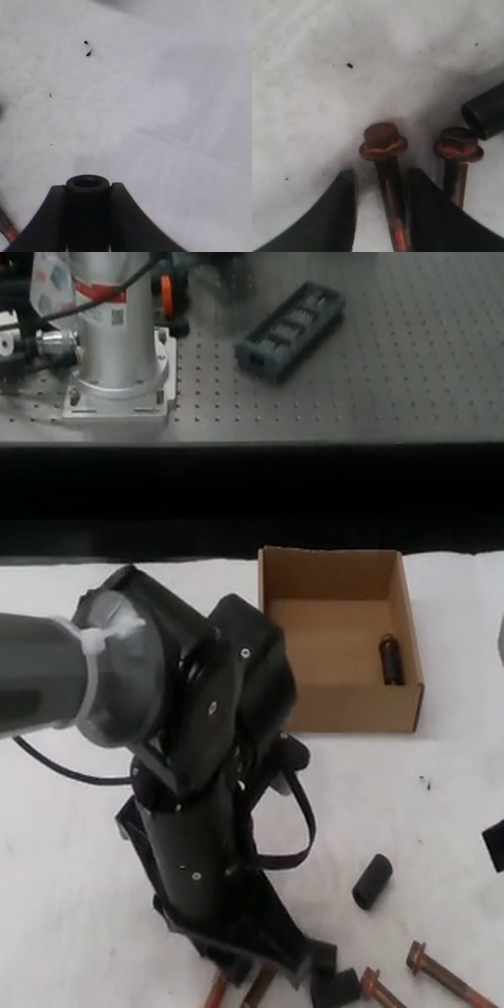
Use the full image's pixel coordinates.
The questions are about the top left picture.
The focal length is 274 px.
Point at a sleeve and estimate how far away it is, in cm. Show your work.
Position in the image: (87, 225)
Endpoints: (66, 222), (109, 222)
Size in the image = 109 − 66 = 43 px
True size ≈ 1.6 cm
Distance from the camera = focal length × true size / size in the image = 274 × 1.6 / 43 = 10.2 cm
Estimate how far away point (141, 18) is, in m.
0.221
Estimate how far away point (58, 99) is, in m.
0.215
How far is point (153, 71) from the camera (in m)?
0.218
